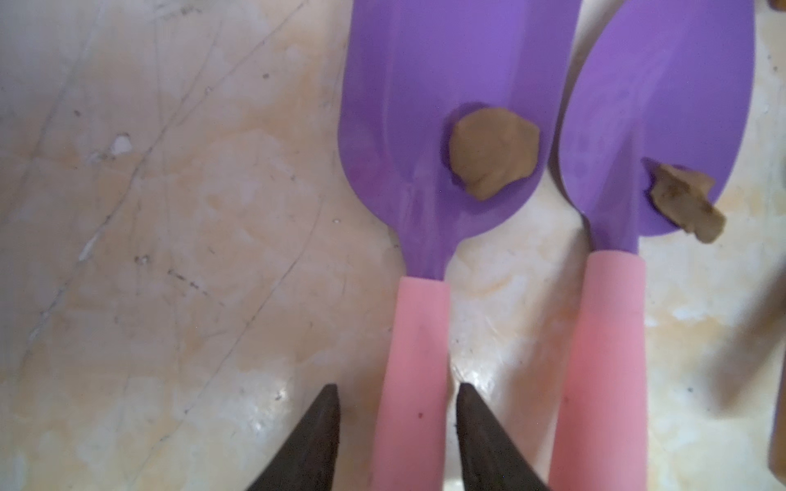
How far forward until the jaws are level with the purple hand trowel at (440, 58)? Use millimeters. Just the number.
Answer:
48
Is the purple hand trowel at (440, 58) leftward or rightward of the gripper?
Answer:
right
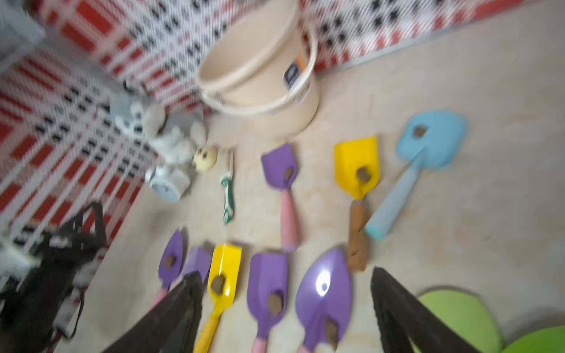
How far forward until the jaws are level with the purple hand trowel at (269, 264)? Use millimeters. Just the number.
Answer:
155
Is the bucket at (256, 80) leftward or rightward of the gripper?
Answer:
left
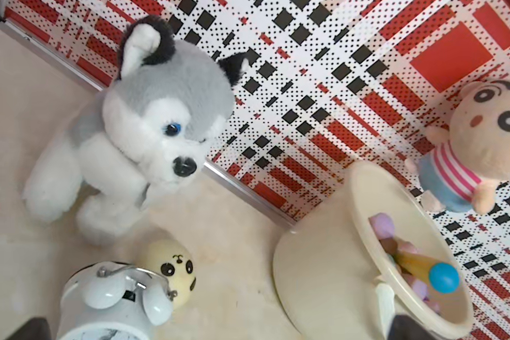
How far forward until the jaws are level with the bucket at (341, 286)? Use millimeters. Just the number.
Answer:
228
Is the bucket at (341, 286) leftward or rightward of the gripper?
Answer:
right
